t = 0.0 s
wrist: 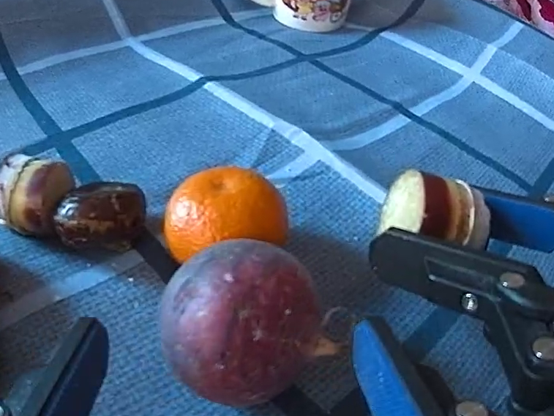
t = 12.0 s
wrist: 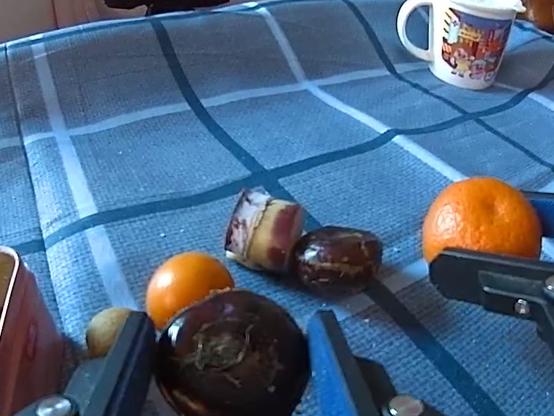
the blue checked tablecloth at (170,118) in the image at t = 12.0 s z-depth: 0.33 metres
